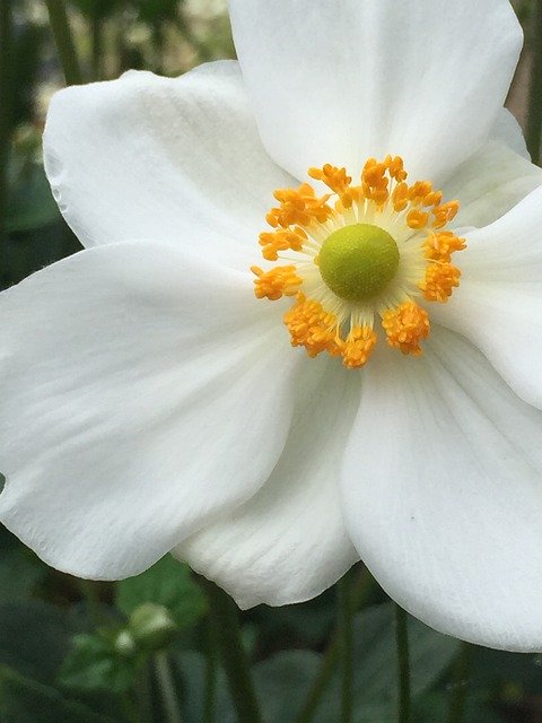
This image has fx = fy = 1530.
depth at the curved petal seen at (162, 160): 14.7 cm
